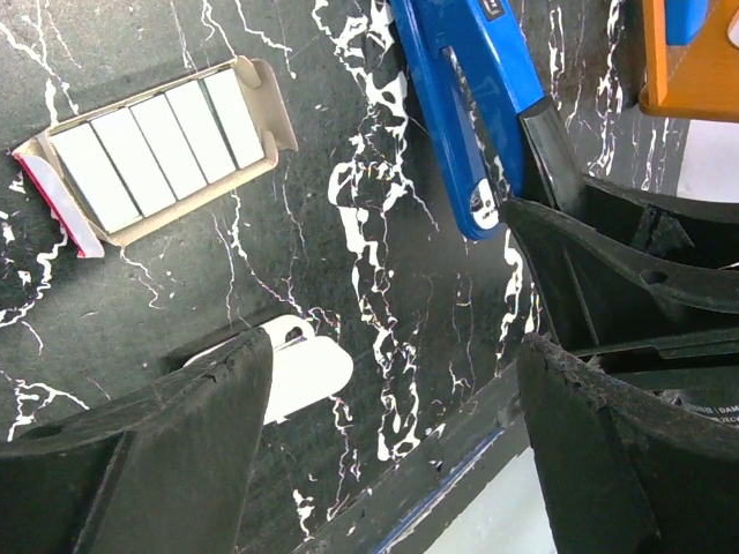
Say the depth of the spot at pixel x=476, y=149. 0.265 meters
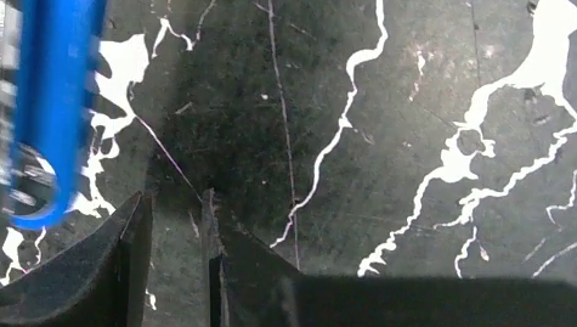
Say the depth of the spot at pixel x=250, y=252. 0.098 meters
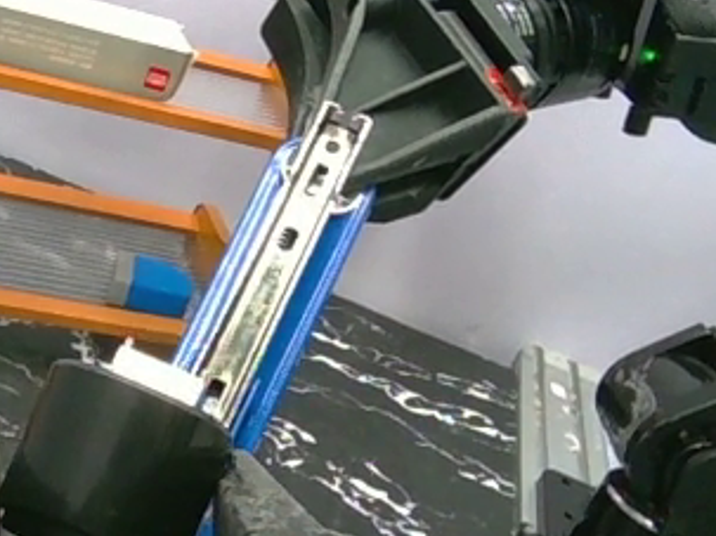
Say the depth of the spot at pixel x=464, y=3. 0.390 meters
